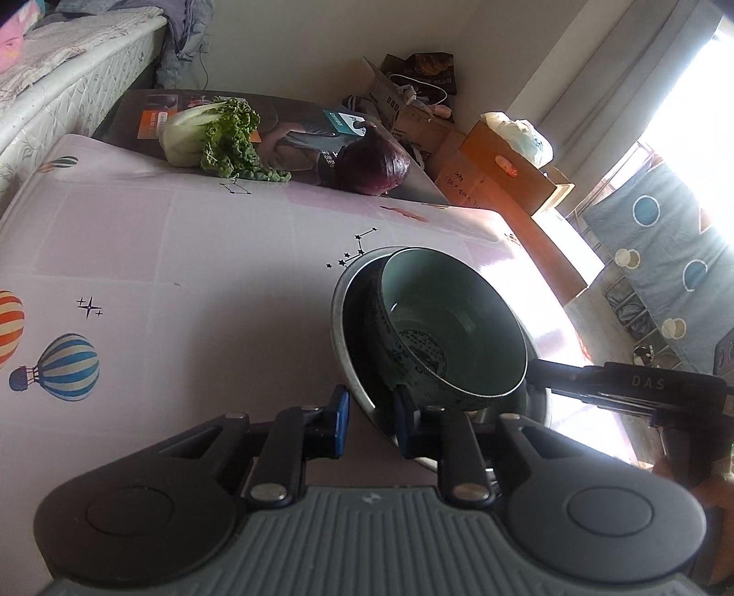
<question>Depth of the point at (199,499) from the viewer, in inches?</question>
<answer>2.1 inches</answer>
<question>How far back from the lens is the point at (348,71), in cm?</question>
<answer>134.5 centimetres</answer>
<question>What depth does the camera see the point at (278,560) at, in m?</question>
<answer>0.042 metres</answer>
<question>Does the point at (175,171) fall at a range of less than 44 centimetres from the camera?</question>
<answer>yes</answer>
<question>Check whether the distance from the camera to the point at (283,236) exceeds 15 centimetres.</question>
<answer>yes</answer>
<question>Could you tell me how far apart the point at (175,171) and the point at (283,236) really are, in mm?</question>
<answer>163 millimetres</answer>
